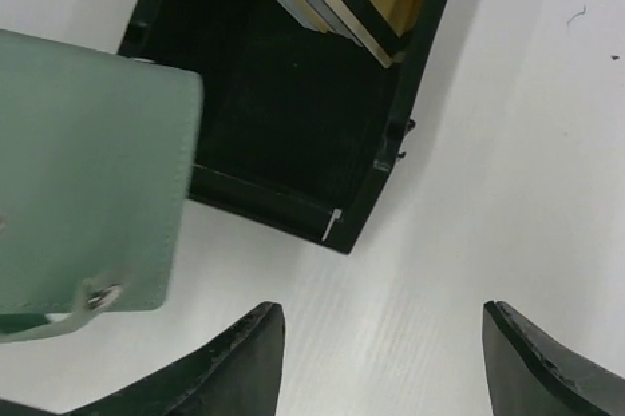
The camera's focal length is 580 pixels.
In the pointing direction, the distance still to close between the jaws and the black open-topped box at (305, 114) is 176 mm.
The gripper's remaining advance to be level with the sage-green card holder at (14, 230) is 17 mm.
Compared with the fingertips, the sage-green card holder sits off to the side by 96 mm to the left.
